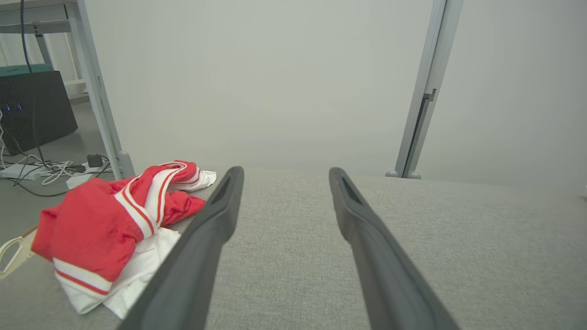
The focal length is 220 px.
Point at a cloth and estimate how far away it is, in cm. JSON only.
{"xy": [111, 214], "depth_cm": 22.9}
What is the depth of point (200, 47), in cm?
63.4
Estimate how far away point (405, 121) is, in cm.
65.7
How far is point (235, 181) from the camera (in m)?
0.09
